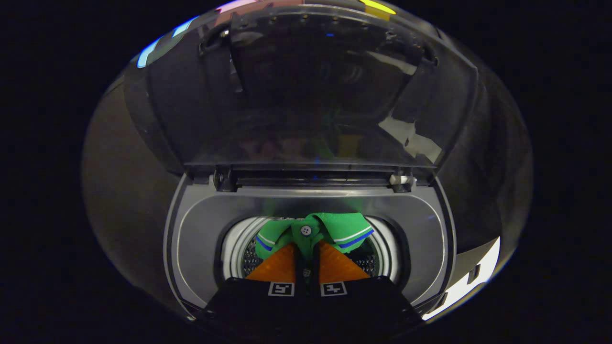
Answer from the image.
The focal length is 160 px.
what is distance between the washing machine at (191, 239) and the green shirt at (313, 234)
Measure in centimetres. 15.4 centimetres.
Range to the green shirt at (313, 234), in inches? 5.5 inches.
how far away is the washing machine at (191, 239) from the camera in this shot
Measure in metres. 0.140 metres.
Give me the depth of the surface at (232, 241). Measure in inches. 7.9 inches.
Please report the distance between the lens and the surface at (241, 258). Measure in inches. 7.5 inches.
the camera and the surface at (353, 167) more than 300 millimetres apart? No.
